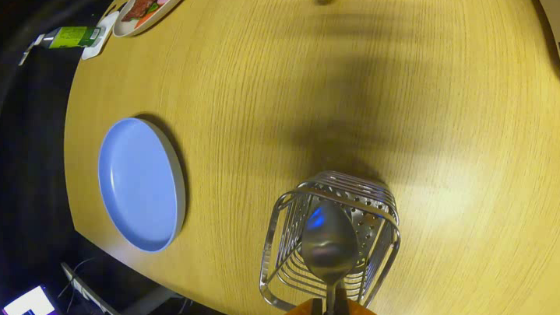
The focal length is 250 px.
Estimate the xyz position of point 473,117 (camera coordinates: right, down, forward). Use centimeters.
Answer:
(16.4, -5.0, 17.6)

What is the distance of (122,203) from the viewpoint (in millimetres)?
370

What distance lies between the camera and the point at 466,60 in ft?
0.57

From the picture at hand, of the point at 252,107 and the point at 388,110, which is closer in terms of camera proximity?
the point at 388,110

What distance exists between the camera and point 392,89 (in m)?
0.21

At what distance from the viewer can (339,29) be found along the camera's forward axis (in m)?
0.22

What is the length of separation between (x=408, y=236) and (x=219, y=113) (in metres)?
0.25

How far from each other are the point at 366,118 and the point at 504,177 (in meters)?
0.14

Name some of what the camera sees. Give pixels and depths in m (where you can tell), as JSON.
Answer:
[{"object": "metal spoon", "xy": [328, 246]}, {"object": "wire cutlery holder", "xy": [296, 226]}, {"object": "blue plate", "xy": [141, 183], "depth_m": 0.343}, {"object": "green bottle", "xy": [69, 37]}]

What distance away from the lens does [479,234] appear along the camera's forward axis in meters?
0.18

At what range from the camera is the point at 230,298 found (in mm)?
316

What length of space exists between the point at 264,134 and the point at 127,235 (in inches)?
12.32

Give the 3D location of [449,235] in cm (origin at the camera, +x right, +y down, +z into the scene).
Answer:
(15.8, 7.9, 18.9)

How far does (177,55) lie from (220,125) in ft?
0.49

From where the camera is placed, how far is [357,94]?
220mm

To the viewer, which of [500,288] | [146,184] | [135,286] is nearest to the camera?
[500,288]

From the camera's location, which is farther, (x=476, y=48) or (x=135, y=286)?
(x=135, y=286)

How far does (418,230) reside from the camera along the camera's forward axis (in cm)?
20.3
